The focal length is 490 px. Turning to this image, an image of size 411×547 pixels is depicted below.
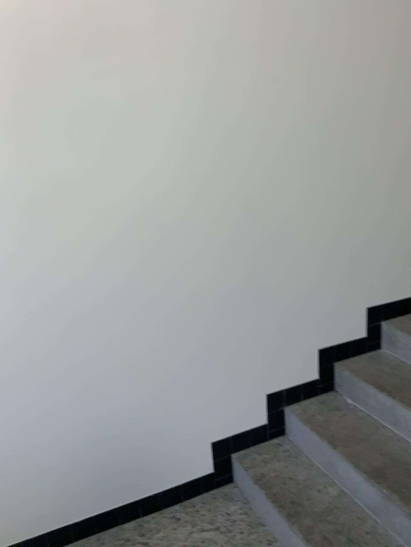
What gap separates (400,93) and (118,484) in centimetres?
216

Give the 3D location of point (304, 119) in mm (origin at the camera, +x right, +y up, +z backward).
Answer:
(421, 658, -2061)

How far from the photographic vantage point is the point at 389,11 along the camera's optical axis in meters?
2.11

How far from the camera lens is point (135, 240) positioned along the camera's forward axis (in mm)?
1869

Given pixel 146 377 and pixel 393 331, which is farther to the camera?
pixel 393 331

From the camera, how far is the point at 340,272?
7.68ft

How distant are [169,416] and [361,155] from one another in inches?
57.4

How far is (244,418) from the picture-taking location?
90.4 inches

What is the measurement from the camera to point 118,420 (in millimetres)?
2021

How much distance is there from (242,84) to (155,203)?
58 cm

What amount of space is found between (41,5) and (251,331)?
59.0 inches

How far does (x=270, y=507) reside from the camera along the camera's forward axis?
2004mm

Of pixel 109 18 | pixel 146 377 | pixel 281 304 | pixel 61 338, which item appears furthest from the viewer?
pixel 281 304

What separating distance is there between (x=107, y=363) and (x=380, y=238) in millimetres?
1430

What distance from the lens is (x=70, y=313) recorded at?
1830 millimetres

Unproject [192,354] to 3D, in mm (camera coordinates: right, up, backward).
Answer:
(-57, -348, -2097)

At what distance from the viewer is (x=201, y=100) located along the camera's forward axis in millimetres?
1850

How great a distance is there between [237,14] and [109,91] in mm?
590

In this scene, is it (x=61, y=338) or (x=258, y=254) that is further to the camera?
(x=258, y=254)

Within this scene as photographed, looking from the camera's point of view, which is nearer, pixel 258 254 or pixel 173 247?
pixel 173 247

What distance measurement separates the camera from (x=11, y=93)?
1573mm

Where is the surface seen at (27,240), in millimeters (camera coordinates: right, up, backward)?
(-623, 117, -1699)

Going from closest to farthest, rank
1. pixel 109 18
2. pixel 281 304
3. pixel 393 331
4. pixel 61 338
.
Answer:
pixel 109 18, pixel 61 338, pixel 281 304, pixel 393 331
